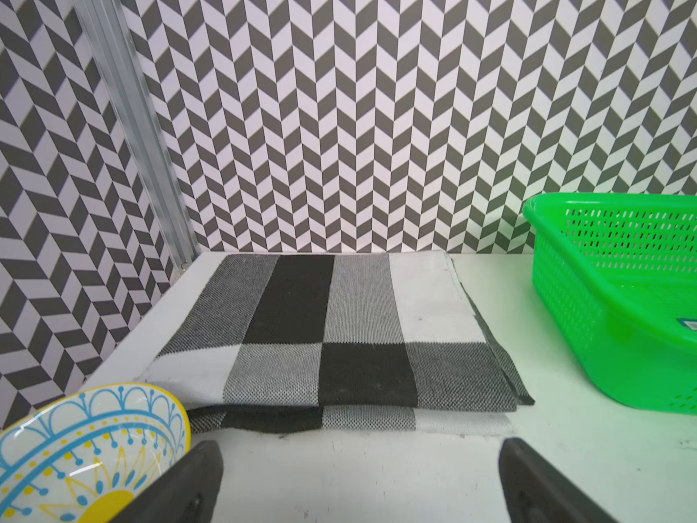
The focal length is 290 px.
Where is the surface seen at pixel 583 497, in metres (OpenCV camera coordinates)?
(0.053, 0.050, 0.068)

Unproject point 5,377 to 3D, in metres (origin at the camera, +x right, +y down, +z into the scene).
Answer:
(-0.304, 0.096, 0.237)

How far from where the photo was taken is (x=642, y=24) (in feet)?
1.194

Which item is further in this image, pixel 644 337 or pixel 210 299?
pixel 210 299

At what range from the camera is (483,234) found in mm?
493

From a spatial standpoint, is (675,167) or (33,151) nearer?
(33,151)

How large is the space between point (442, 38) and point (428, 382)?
0.368 metres

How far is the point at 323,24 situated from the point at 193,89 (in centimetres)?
18.8

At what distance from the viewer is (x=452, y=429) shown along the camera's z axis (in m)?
0.229

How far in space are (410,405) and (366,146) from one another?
0.327m

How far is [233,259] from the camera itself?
1.393ft

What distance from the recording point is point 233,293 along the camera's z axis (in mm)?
362

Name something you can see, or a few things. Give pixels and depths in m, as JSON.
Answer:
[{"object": "folded scarf", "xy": [333, 334], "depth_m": 0.304}, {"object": "patterned bowl", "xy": [60, 452], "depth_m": 0.168}]

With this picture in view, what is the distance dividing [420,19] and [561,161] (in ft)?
0.882

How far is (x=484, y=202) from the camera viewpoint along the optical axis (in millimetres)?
468

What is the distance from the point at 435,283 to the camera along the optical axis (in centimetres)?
37.7

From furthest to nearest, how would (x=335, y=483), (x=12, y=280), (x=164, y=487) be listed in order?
(x=12, y=280) → (x=335, y=483) → (x=164, y=487)

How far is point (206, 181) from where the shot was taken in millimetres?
447
